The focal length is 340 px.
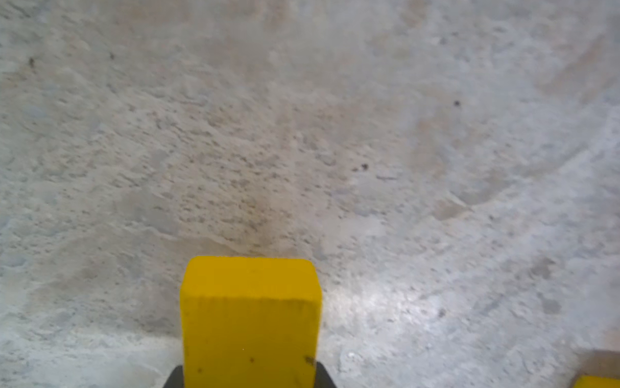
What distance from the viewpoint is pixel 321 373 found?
8.8 cm

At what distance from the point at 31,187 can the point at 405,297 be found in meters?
0.109

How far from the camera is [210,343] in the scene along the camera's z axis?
7.0 cm

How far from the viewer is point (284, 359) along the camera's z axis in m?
0.073

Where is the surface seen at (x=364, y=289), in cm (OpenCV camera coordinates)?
(1.5, 2.6, 10.5)

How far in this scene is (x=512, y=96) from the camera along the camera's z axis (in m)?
0.094

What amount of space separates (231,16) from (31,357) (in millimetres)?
112

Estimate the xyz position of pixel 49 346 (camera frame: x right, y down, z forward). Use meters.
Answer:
(-0.081, 0.045, 0.095)

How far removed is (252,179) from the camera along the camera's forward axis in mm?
90

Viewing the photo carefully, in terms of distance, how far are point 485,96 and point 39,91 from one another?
11.1 centimetres

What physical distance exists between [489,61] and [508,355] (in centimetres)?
8.2

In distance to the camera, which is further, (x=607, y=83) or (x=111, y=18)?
(x=607, y=83)

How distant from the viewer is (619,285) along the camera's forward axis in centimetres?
11.5

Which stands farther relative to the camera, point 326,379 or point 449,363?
point 449,363

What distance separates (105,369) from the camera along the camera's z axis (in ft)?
0.329

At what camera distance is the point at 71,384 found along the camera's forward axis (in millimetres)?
100

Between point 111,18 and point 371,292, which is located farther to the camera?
point 371,292

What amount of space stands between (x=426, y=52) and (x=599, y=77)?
42mm

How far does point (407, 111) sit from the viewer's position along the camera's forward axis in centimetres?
9.1

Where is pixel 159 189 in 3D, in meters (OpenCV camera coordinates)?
(-0.041, -0.001, 0.086)

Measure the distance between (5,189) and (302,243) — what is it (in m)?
0.082
